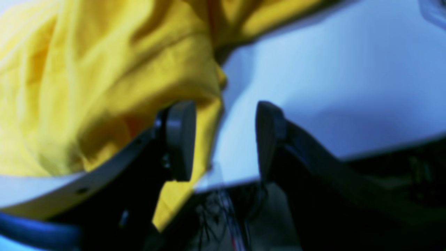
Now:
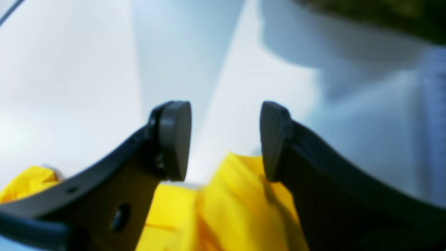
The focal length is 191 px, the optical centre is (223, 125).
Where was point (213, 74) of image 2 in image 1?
out of view
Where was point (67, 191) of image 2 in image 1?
on the gripper
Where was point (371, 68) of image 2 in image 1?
out of view
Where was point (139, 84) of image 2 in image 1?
out of view
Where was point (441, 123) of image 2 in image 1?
out of view
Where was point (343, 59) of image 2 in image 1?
out of view
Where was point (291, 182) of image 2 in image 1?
on the gripper
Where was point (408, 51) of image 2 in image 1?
out of view
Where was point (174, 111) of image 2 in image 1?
on the gripper
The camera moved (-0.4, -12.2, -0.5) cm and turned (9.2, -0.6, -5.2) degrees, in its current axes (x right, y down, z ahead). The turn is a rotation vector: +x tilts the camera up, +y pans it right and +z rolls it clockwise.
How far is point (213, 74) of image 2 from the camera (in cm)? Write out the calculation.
In image 1: out of view, so can't triangulate
Depth by eye ≈ 23.5 cm
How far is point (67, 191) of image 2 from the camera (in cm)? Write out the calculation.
In image 1: it moves with the camera, so can't triangulate
Depth by eye ≈ 5.3 cm
